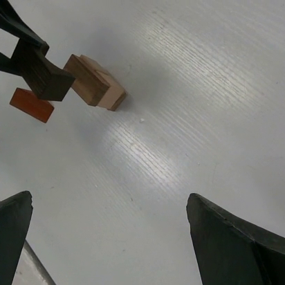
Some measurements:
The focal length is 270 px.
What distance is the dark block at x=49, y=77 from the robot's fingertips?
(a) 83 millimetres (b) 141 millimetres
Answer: (b)
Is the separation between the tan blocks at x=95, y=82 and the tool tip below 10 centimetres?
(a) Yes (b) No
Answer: (b)
